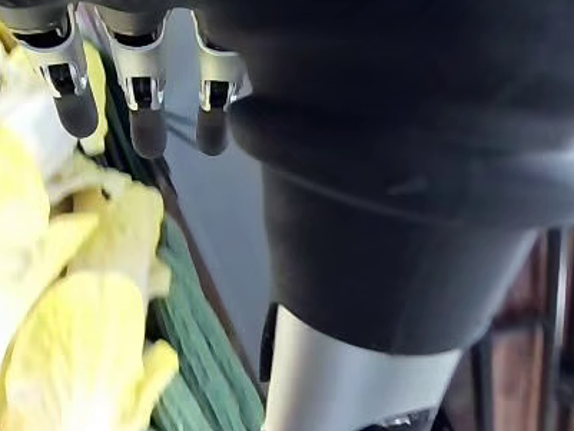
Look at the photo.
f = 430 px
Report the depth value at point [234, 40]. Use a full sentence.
From the lens, point [234, 40] is about 6 centimeters away.
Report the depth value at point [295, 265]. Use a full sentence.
From the lens, point [295, 265] is about 7 centimeters away.
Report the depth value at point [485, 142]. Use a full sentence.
From the lens, point [485, 142] is about 5 centimeters away.
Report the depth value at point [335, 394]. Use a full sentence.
From the lens, point [335, 394] is about 7 centimeters away.
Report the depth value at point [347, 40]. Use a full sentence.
From the lens, point [347, 40] is about 5 centimeters away.
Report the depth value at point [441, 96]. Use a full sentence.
From the lens, point [441, 96] is about 5 centimeters away.
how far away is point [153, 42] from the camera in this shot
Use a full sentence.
Measured from the camera, point [153, 42] is 15 centimeters away.
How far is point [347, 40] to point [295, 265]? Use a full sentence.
The segment joining point [347, 40] and point [295, 265] has a length of 3 centimeters.
